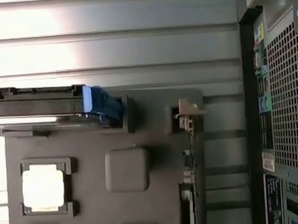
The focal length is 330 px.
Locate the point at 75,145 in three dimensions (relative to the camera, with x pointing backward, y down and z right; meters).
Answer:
(-0.366, 0.037, -0.080)

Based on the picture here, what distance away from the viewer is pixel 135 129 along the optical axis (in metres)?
0.363

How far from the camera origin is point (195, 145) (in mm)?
294

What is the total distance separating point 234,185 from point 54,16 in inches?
10.81

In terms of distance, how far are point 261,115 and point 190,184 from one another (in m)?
0.113

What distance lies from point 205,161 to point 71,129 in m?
0.151

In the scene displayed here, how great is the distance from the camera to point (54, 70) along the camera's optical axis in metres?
0.381

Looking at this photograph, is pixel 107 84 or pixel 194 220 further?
pixel 107 84

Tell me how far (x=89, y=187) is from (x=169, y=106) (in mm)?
128

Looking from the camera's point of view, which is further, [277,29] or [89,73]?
[89,73]

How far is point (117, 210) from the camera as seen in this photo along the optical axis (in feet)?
1.173

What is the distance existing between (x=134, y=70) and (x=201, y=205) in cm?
16.7

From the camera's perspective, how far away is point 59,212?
349 millimetres

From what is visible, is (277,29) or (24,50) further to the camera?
(24,50)

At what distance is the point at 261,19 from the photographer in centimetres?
32.3

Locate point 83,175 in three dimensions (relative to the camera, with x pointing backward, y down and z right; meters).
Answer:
(-0.363, 0.071, -0.072)

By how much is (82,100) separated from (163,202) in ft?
0.604

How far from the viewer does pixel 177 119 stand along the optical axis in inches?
12.80

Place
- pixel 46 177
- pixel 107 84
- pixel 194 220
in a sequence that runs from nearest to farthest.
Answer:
pixel 194 220 < pixel 46 177 < pixel 107 84

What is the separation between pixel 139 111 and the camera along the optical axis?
1.197 ft

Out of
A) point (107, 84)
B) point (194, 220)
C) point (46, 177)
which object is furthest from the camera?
point (107, 84)

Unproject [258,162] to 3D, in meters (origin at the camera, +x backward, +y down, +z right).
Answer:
(-0.340, 0.054, 0.117)

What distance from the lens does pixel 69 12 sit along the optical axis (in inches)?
15.11
